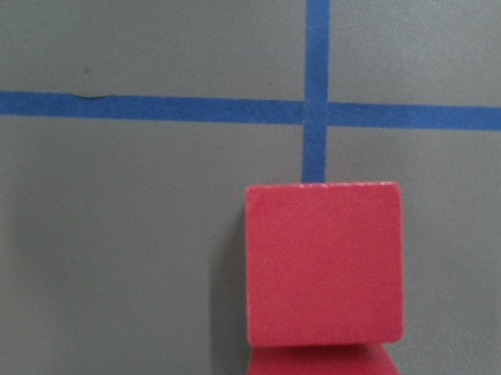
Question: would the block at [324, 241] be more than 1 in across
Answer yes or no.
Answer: Yes

